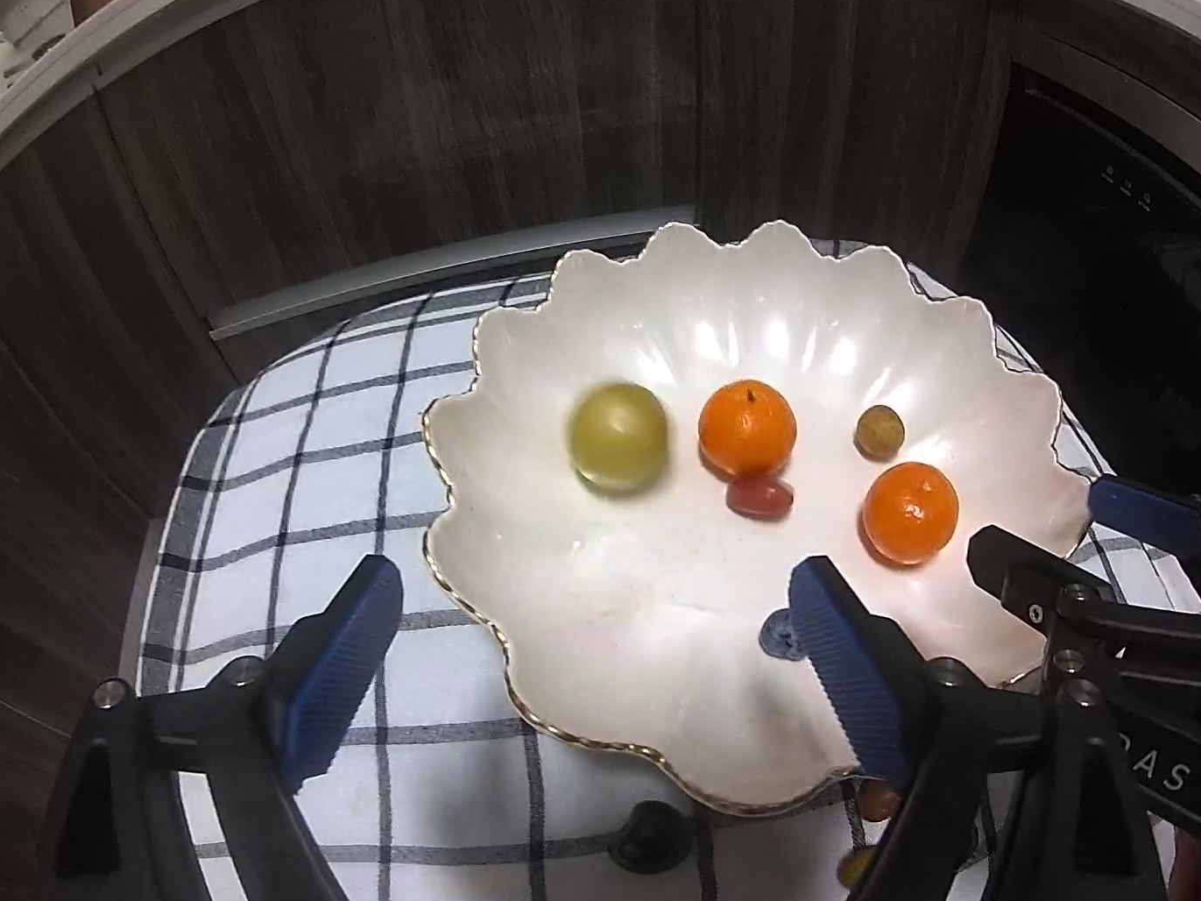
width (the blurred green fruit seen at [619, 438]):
4.5 cm.
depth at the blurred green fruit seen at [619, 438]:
22.3 cm.
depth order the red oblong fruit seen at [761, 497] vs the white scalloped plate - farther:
The white scalloped plate.
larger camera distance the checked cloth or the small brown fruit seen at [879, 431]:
The checked cloth.
